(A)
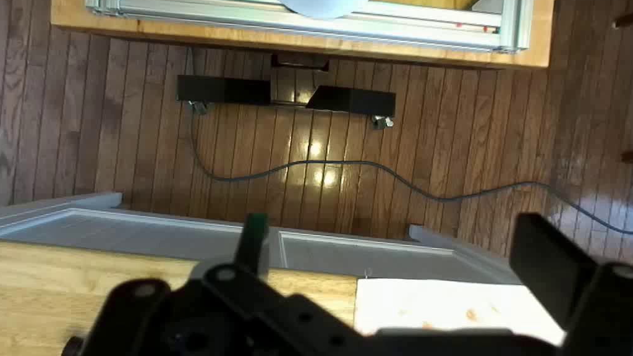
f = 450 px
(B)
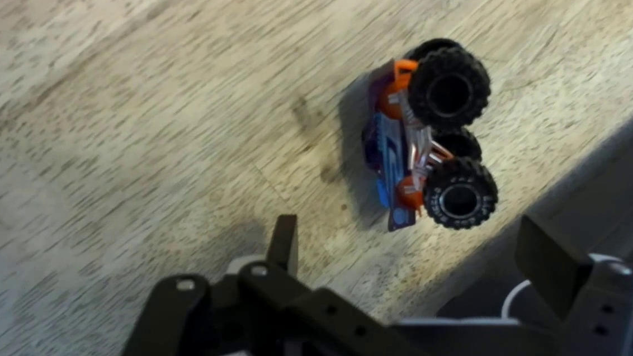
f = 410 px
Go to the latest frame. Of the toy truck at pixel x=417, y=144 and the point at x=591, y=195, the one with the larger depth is the point at x=591, y=195.
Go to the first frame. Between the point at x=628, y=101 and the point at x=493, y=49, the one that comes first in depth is the point at x=493, y=49.
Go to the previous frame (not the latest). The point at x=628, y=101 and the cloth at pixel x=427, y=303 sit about 142 centimeters from each other.
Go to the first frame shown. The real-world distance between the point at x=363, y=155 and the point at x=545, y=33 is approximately 89 centimeters.
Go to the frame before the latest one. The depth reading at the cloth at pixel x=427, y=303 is 53 centimeters.
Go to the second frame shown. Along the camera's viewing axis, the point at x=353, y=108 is 17 centimeters out.
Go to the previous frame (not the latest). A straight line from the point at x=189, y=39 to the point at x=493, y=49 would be 38 centimeters long.
